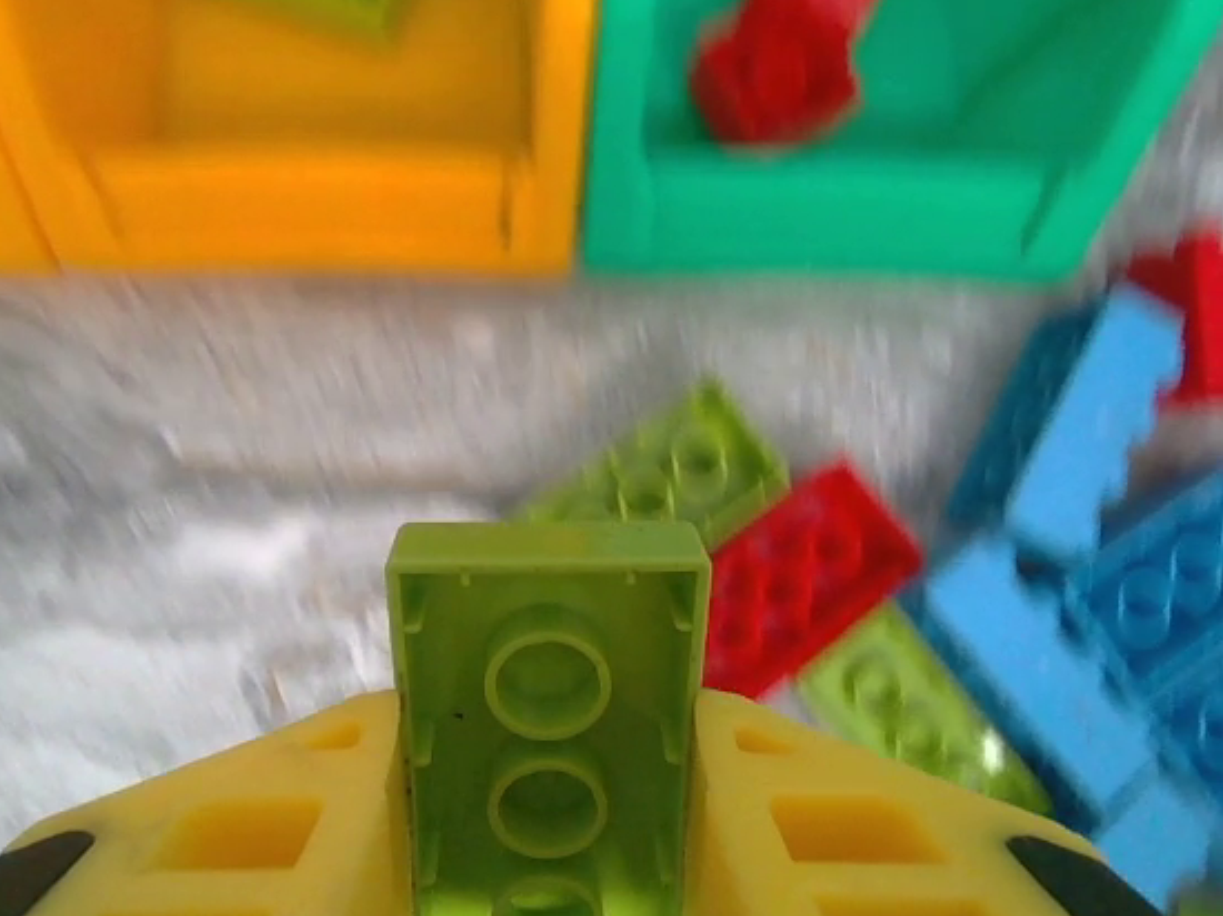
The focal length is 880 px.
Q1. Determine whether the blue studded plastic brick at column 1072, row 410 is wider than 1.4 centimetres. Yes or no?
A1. yes

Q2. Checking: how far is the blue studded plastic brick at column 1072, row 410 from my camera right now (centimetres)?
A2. approximately 20.4 centimetres

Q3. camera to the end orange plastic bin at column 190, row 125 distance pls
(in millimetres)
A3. approximately 233 millimetres

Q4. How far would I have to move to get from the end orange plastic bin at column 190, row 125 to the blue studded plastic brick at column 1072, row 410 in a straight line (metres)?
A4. approximately 0.235 metres

